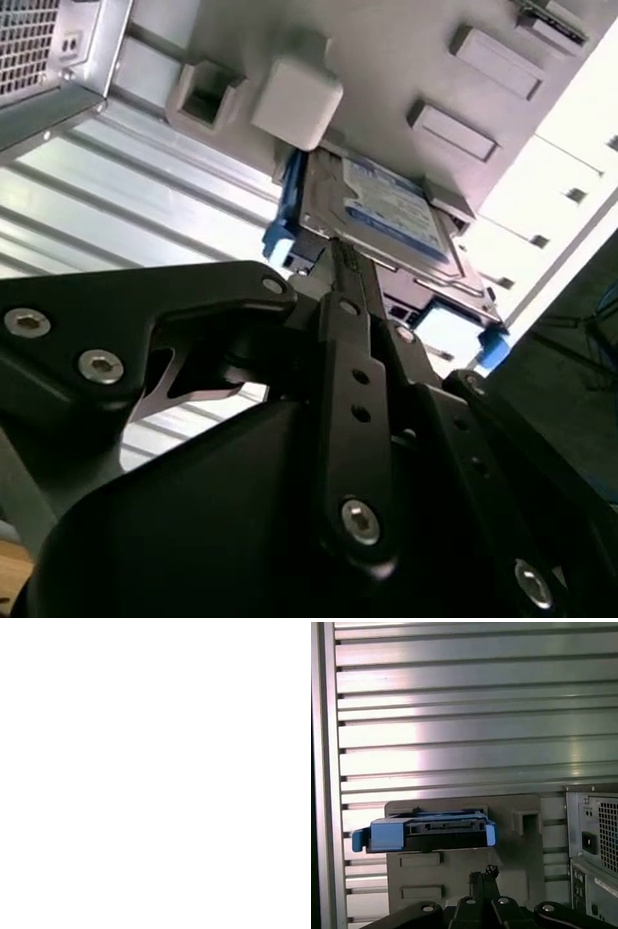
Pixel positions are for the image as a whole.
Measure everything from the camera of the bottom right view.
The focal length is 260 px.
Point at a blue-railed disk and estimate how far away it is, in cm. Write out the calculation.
Pixel: (431, 833)
Opposite edges: (353, 833), (496, 828)
Apparent span = √((496 - 353)² + (833 - 828)²) = 143 px
Physical span ≈ 11.2 cm
Distance = focal length · physical span / apparent span = 260 · 11.2 / 143 = 20.4 cm
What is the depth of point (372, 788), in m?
0.366
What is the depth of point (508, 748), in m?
0.370
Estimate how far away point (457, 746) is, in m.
0.369
